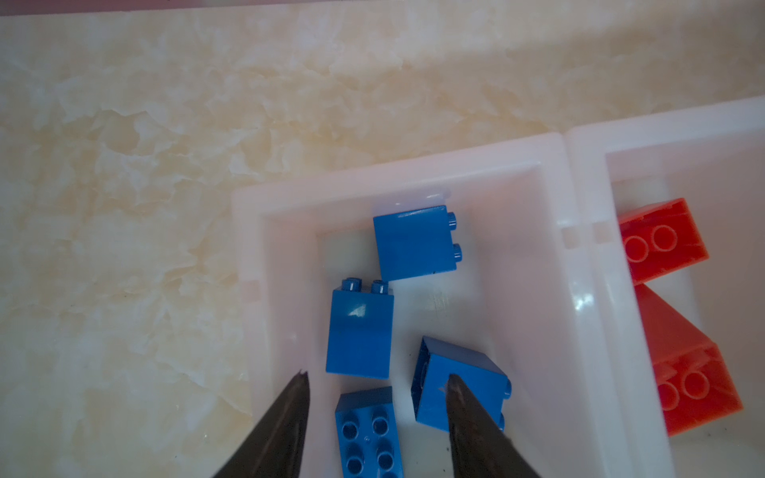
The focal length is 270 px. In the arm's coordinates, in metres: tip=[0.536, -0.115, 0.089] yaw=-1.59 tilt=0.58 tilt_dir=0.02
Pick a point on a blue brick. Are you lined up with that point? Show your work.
Blue brick: pixel (362, 311)
Going straight down, the gripper lands at: (380, 352)
Offset right in the picture ≈ -0.008 m
Offset up in the picture ≈ 0.019 m
Picture right, in the arm's axes = (cos(yaw), sin(yaw)) = (cos(-1.59), sin(-1.59)) = (-0.019, -1.000)
Picture up, in the arm's axes = (-sin(yaw), cos(yaw)) = (1.000, -0.019)
Move = offset right · picture right + offset up · picture up = -0.008 · (-0.019, -1.000) + 0.019 · (1.000, -0.019) = (0.019, 0.008) m
Goal = tip + move = (0.536, -0.115) + (0.019, 0.008) = (0.555, -0.107) m
Length of the move = √(0.019² + 0.008²) = 0.021 m
Lined up (within 0.02 m)? 0.021 ≥ 0.02, so no
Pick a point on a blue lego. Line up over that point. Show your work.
Blue lego: pixel (412, 234)
Going straight down, the gripper lands at: (380, 352)
Offset right in the picture ≈ 0.017 m
Offset up in the picture ≈ 0.054 m
Picture right, in the arm's axes = (cos(yaw), sin(yaw)) = (cos(-1.59), sin(-1.59)) = (-0.019, -1.000)
Picture up, in the arm's axes = (-sin(yaw), cos(yaw)) = (1.000, -0.019)
Move = offset right · picture right + offset up · picture up = 0.017 · (-0.019, -1.000) + 0.054 · (1.000, -0.019) = (0.054, -0.018) m
Goal = tip + move = (0.536, -0.115) + (0.054, -0.018) = (0.590, -0.133) m
Length of the move = √(0.054² + (-0.018)²) = 0.057 m
Lined up before moving (within 0.02 m)? 0.057 ≥ 0.02, so no
